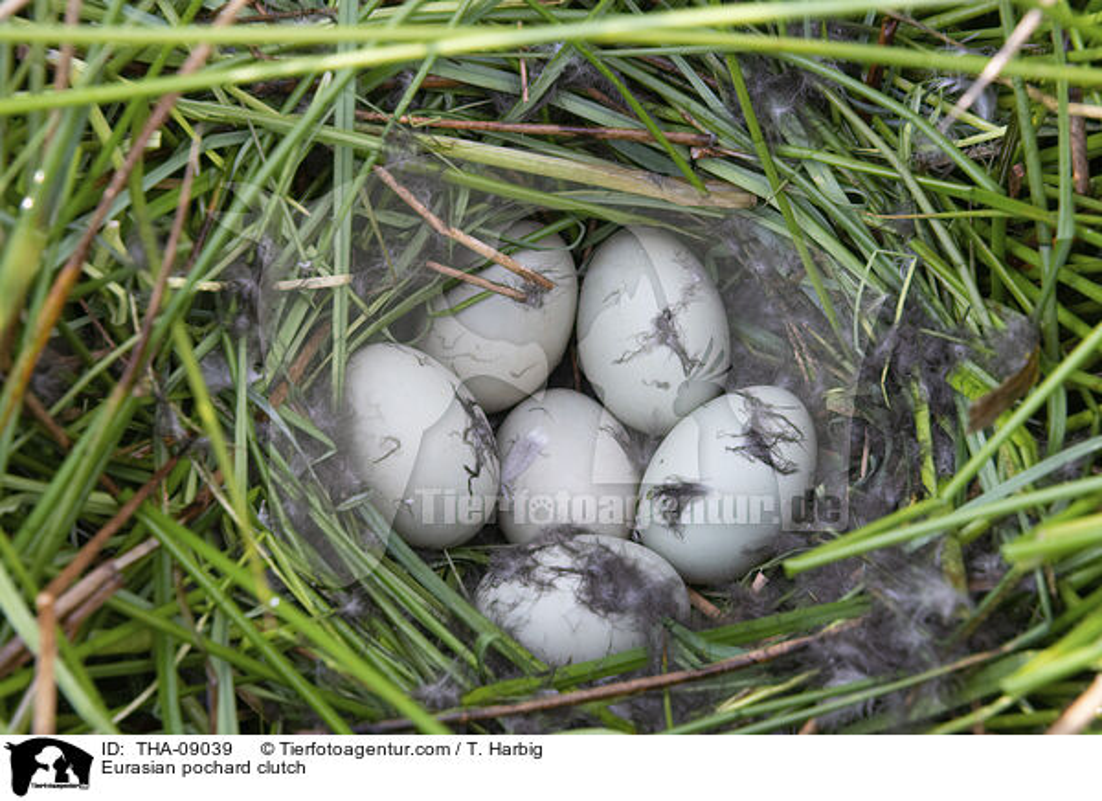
1. What distance is there between the thin twig near (x=629, y=686) and the smooth eggshell near (x=566, y=607)?
~4.8 centimeters
2. Determine whether the point at (x=2, y=348) is located at a distance greater than 14 centimeters from the camera. True or false?
true
3. Find the depth of the point at (x=182, y=546).
~35.9 centimeters
